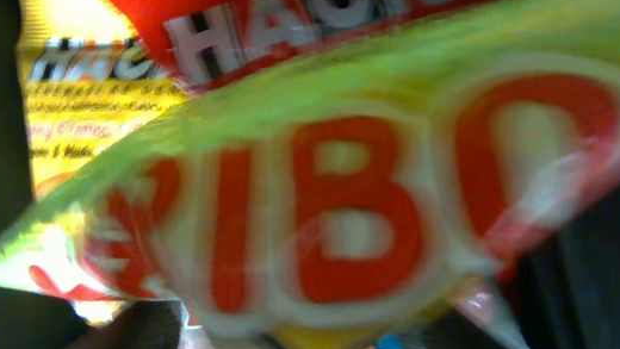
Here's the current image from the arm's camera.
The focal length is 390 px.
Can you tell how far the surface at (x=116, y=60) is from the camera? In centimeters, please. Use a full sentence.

The camera sees the surface at (x=116, y=60) at a depth of 13.4 cm.

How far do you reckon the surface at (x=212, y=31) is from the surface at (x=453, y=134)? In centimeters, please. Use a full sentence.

The Euclidean distance from the surface at (x=212, y=31) to the surface at (x=453, y=134) measures 6.6 cm.

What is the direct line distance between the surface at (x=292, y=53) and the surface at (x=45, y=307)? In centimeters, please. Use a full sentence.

The real-world distance between the surface at (x=292, y=53) and the surface at (x=45, y=307) is approximately 14.1 cm.

